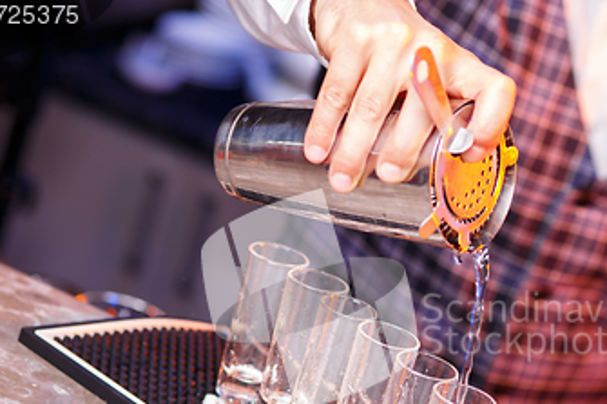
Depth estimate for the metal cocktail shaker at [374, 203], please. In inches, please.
Looks like 31.3 in.
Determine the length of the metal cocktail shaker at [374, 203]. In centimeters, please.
Roughly 17.4 cm.
